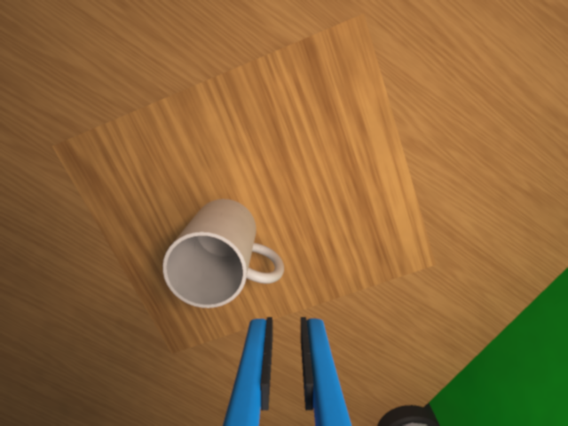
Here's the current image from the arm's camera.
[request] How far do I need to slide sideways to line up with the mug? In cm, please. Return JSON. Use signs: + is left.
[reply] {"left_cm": 8.3}
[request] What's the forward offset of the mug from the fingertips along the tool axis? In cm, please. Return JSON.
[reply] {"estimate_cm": 26.9}
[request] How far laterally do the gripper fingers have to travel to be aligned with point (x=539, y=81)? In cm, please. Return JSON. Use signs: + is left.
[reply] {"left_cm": -26.6}
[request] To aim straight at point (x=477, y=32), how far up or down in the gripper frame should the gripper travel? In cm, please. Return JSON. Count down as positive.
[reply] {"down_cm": -15.9}
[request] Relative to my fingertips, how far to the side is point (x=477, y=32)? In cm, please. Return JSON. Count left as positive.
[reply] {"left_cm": -19.3}
